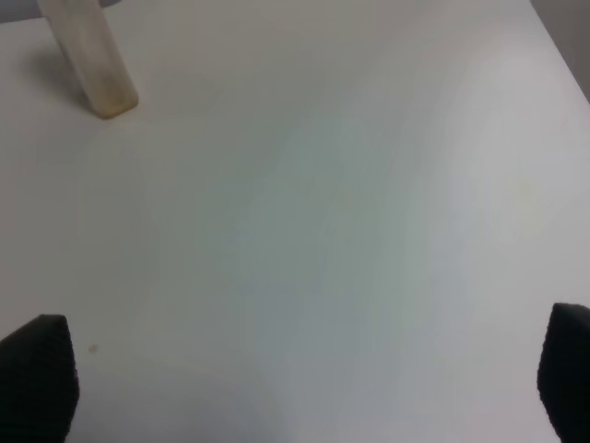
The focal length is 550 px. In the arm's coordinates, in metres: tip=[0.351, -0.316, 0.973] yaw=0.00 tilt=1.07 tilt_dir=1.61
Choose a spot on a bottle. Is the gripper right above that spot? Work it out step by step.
Bottle: at (88, 55)
Spot straight below the gripper: below the image
Offset right in the image ≈ -0.182 m
Offset up in the image ≈ 0.347 m
Image right, in the arm's axes = (cos(yaw), sin(yaw)) = (cos(0.00), sin(0.00)) = (1.000, 0.000)
Image up, in the arm's axes = (-sin(yaw), cos(yaw)) = (0.000, 1.000)
Move = offset right × image right + offset up × image up = -0.182 × (1.000, 0.000) + 0.347 × (0.000, 1.000) = (-0.182, 0.347) m
Goal = tip + move = (0.351, -0.316) + (-0.182, 0.347) = (0.169, 0.031) m
Distance to move = √((-0.182)² + 0.347²) = 0.392 m
Lined up (within 0.02 m)? 0.392 ≥ 0.02, so no
